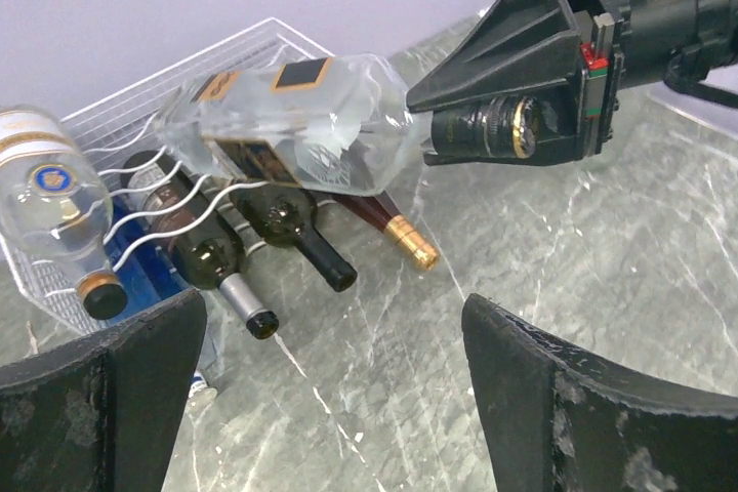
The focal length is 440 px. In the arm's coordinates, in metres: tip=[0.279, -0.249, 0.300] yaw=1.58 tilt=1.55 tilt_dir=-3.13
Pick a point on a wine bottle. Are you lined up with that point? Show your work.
Wine bottle: pixel (277, 207)
Spot straight below the gripper: (374, 475)
Gap right in the image ≈ -0.094 m
Gap up in the image ≈ 0.248 m
Image right, in the arm's axes = (cos(yaw), sin(yaw)) = (cos(1.58), sin(1.58)) = (-0.009, 1.000)
Image up, in the arm's axes = (-sin(yaw), cos(yaw)) = (-1.000, -0.009)
Move = gap right · image right + gap up · image up = -0.094 · (-0.009, 1.000) + 0.248 · (-1.000, -0.009) = (-0.247, -0.096) m
Target = tip + move = (0.279, -0.249) + (-0.247, -0.096) = (0.032, -0.345) m
Length of the move = √((-0.247)² + (-0.096)²) = 0.265 m
Lined up (within 0.02 m)? 0.265 ≥ 0.02, so no
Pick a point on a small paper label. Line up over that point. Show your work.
Small paper label: pixel (21, 133)
Spot straight below the gripper: (374, 475)
Gap right in the image ≈ -0.295 m
Gap up in the image ≈ 0.236 m
Image right, in the arm's axes = (cos(yaw), sin(yaw)) = (cos(1.58), sin(1.58)) = (-0.009, 1.000)
Image up, in the arm's axes = (-sin(yaw), cos(yaw)) = (-1.000, -0.009)
Move = gap right · image right + gap up · image up = -0.295 · (-0.009, 1.000) + 0.236 · (-1.000, -0.009) = (-0.233, -0.297) m
Target = tip + move = (0.279, -0.249) + (-0.233, -0.297) = (0.046, -0.546) m
Length of the move = √((-0.233)² + (-0.297)²) = 0.377 m
Lined up before the move (within 0.02 m)? 0.377 ≥ 0.02, so no
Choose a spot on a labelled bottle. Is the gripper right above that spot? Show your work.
Labelled bottle: pixel (42, 185)
Spot straight below the gripper: (374, 475)
Gap right in the image ≈ -0.249 m
Gap up in the image ≈ 0.173 m
Image right, in the arm's axes = (cos(yaw), sin(yaw)) = (cos(1.58), sin(1.58)) = (-0.009, 1.000)
Image up, in the arm's axes = (-sin(yaw), cos(yaw)) = (-1.000, -0.009)
Move = gap right · image right + gap up · image up = -0.249 · (-0.009, 1.000) + 0.173 · (-1.000, -0.009) = (-0.171, -0.251) m
Target = tip + move = (0.279, -0.249) + (-0.171, -0.251) = (0.108, -0.500) m
Length of the move = √((-0.171)² + (-0.251)²) = 0.304 m
Lined up (within 0.02 m)? 0.304 ≥ 0.02, so no
